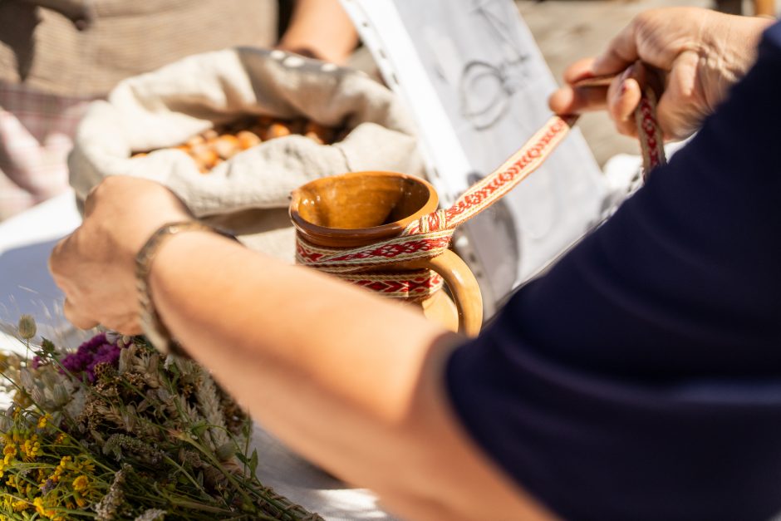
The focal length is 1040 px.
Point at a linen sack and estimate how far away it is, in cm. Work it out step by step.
Location: (255, 167)
Edge pixels: (76, 140), (412, 130)
Span in the image = sqrt((412 - 76)**2 + (140 - 130)**2) = 336 px
Actual span ~ 28.2 cm
Depth = focal length * actual span / span in the image = 1040 * 28.2 / 336 = 87.3 cm
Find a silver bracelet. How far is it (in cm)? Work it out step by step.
Location: (144, 283)
Edge pixels: (152, 345), (172, 223)
Span in the image = sqrt((172 - 152)**2 + (345 - 223)**2) = 124 px
Actual span ~ 6.1 cm
Depth = focal length * actual span / span in the image = 1040 * 6.1 / 124 = 51.2 cm
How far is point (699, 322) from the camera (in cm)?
41.6
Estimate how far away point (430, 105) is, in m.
0.895
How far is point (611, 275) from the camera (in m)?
0.428
